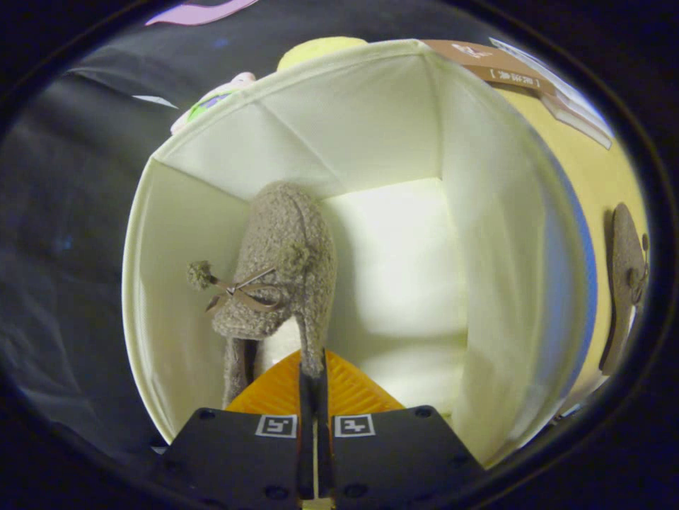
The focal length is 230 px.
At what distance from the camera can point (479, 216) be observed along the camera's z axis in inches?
4.35

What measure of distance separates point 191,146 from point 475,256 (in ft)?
0.663

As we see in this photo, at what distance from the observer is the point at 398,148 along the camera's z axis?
0.485 ft

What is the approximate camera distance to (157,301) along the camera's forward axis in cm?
11.9

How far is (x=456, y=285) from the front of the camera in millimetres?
173

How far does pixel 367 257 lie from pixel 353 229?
0.112 ft

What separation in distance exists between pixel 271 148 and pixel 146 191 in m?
0.096

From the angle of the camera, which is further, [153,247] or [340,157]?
[340,157]

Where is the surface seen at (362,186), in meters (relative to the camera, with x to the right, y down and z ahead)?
(0.022, -0.073, 0.210)

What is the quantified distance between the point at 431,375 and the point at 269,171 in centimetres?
23.7

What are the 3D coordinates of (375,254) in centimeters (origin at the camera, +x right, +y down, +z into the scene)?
(3.3, -0.1, 20.6)

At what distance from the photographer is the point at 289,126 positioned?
0.117 metres

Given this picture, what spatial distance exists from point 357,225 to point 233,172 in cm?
12.3

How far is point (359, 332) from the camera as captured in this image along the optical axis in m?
0.196

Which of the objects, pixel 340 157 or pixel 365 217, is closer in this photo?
pixel 340 157

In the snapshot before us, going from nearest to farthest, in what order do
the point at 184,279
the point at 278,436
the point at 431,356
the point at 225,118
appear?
1. the point at 278,436
2. the point at 225,118
3. the point at 184,279
4. the point at 431,356

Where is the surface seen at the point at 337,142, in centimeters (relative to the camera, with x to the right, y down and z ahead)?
(0.1, -8.6, 13.9)

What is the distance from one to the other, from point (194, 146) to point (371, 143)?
120 millimetres

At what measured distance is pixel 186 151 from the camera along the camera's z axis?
11.8 centimetres

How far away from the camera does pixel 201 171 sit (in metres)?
0.146

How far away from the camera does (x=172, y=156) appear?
11.8 centimetres

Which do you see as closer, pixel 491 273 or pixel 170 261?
pixel 491 273

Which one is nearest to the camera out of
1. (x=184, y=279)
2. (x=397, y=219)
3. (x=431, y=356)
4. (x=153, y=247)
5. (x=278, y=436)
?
(x=278, y=436)
